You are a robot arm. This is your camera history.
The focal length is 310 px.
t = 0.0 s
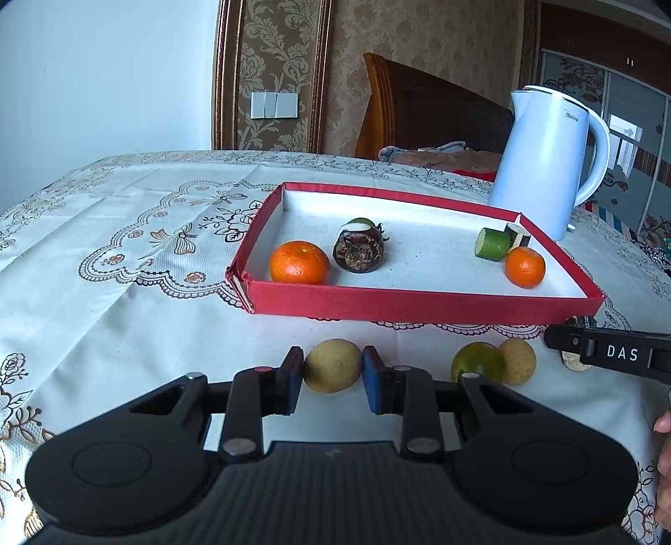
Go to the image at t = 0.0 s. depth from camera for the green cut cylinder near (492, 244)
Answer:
29.4 centimeters
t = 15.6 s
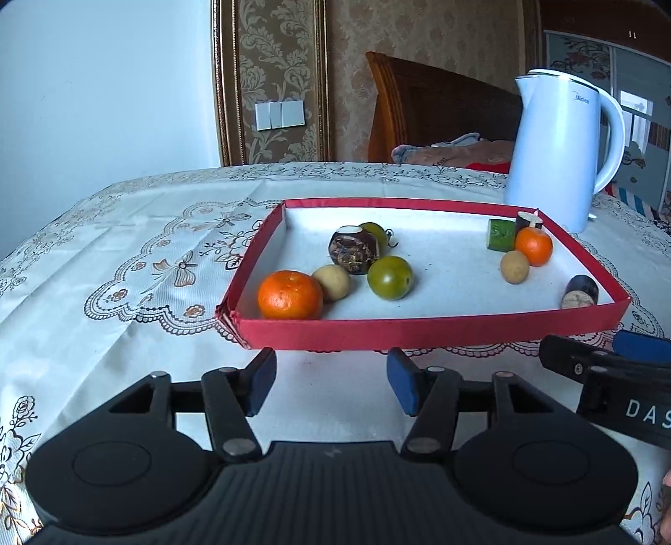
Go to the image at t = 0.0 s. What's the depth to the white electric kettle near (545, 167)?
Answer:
37.5 centimeters
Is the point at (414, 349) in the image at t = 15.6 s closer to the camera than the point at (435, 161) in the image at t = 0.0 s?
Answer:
yes
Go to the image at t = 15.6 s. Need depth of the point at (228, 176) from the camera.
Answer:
59.0 centimeters
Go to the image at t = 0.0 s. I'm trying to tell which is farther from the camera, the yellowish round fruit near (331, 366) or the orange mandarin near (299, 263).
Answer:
the orange mandarin
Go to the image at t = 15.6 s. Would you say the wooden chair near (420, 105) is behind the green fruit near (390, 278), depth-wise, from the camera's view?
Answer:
yes
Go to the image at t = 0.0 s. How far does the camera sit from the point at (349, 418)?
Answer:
15.3 centimeters
